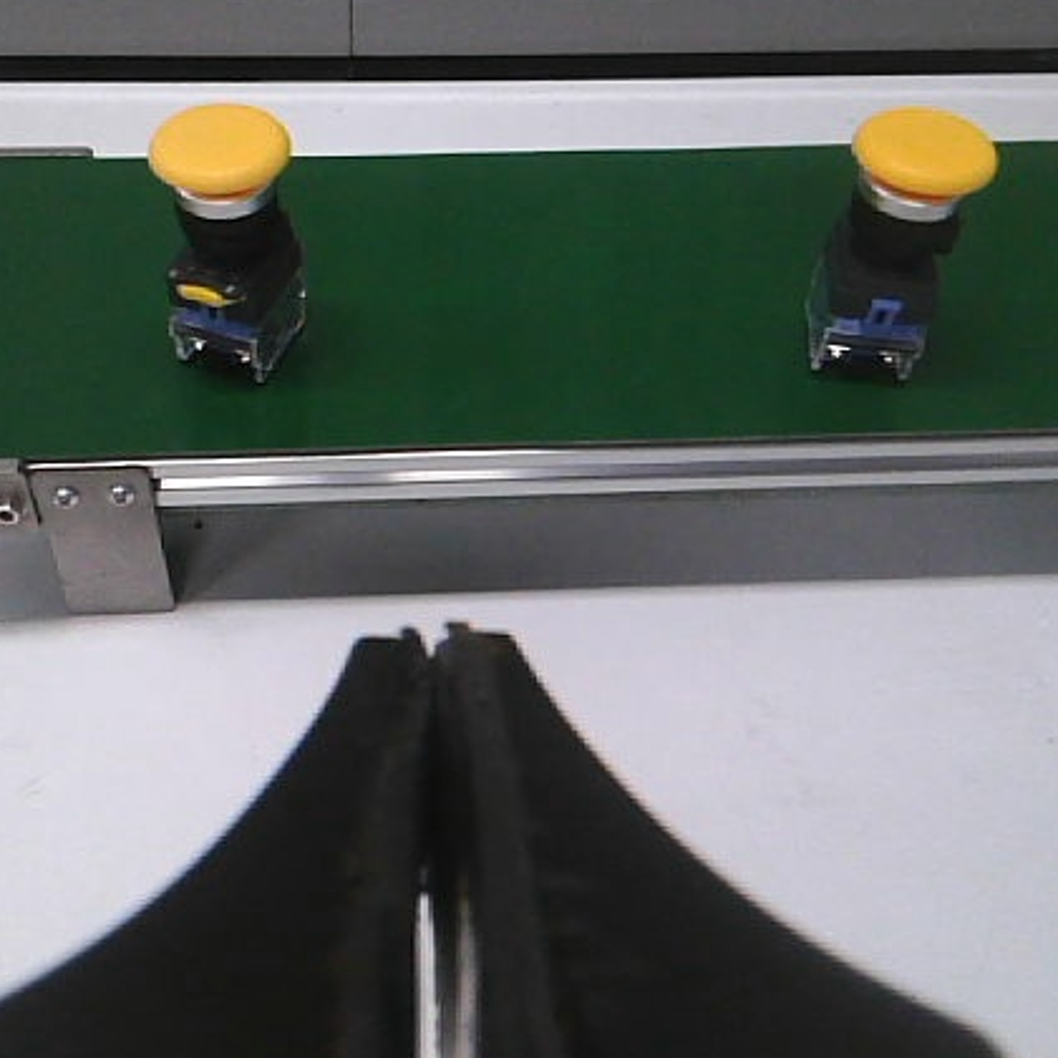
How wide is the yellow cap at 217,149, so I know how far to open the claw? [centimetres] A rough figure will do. Edge to edge, the yellow cap at 217,149 spans 4 cm.
